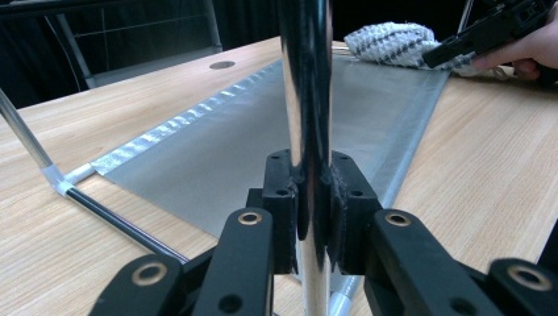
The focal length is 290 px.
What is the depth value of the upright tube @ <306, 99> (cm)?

7.2 centimetres

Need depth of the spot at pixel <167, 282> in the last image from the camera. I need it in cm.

5.5 centimetres

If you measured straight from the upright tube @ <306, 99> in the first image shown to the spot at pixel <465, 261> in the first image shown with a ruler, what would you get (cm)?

16.3 centimetres

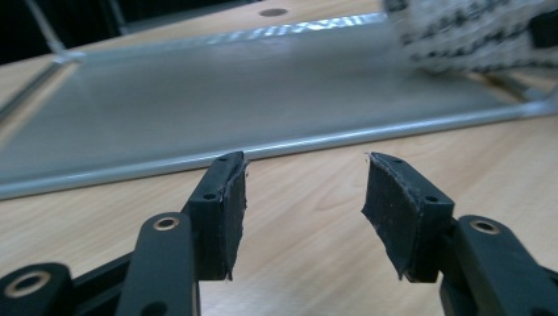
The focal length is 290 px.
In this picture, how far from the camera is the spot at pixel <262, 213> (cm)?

17.3 centimetres

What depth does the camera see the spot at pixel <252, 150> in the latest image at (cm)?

21.5 centimetres

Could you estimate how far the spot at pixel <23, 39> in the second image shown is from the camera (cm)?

126.6 centimetres

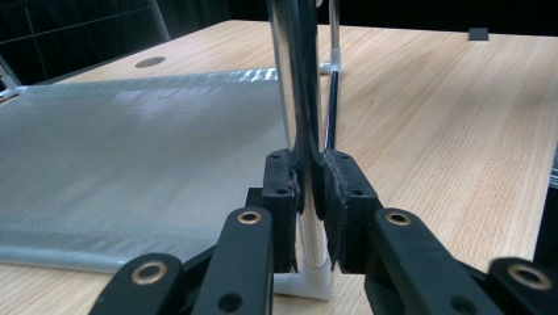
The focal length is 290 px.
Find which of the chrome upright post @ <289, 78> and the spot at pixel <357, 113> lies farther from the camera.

the spot at pixel <357, 113>

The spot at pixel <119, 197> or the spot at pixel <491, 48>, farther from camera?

the spot at pixel <491, 48>

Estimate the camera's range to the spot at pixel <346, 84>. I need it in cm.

30.7 centimetres

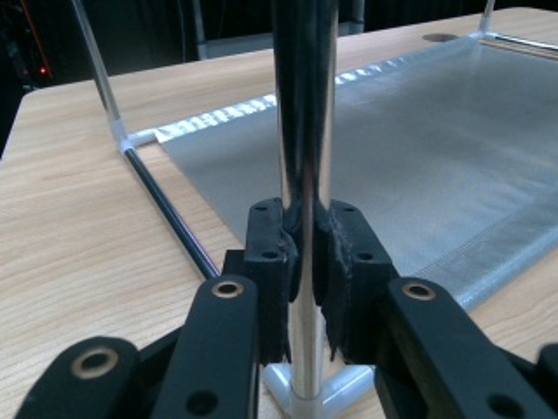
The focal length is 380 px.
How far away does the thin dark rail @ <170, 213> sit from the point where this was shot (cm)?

23.9 centimetres

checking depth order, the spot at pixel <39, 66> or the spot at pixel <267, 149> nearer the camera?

the spot at pixel <267, 149>

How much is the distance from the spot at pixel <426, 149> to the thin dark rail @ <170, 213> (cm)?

19.7 centimetres

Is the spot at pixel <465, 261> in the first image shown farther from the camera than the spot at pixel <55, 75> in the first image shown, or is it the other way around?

the spot at pixel <55, 75> in the first image shown

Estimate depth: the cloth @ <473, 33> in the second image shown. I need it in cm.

22.4 centimetres

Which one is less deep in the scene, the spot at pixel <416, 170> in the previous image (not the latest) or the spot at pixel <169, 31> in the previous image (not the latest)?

the spot at pixel <416, 170> in the previous image (not the latest)

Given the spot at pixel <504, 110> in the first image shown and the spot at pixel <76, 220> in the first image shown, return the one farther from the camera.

the spot at pixel <504, 110> in the first image shown

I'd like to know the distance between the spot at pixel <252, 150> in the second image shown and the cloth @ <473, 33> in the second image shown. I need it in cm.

19.7 centimetres

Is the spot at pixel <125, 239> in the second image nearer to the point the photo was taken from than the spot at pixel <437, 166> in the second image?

yes

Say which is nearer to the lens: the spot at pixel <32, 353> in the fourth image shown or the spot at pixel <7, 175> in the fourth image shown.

the spot at pixel <32, 353> in the fourth image shown

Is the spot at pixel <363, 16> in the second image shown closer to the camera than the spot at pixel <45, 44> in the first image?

yes

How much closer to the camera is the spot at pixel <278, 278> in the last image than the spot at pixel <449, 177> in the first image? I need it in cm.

15.7 centimetres

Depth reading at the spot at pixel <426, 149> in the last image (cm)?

29.5 centimetres

